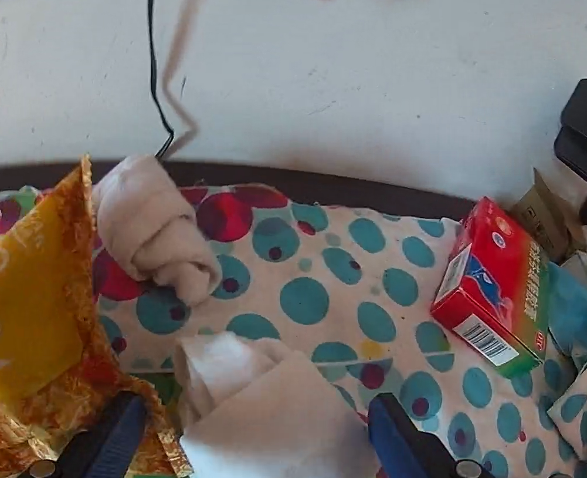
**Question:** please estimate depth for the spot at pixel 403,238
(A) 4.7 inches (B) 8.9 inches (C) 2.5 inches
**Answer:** (B)

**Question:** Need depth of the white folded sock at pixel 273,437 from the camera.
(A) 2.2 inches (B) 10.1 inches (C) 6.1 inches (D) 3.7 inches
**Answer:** (D)

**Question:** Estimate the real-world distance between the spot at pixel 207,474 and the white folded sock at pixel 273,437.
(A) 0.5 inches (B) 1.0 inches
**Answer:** (B)

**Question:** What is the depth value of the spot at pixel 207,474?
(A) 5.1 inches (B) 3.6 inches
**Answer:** (B)

